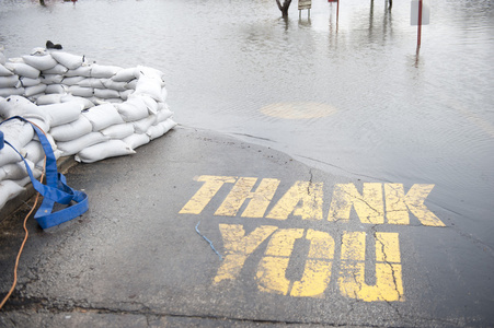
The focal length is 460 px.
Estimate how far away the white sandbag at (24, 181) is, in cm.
471.1
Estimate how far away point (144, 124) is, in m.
6.48
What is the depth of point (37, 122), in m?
5.21
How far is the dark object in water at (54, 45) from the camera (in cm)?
809.0
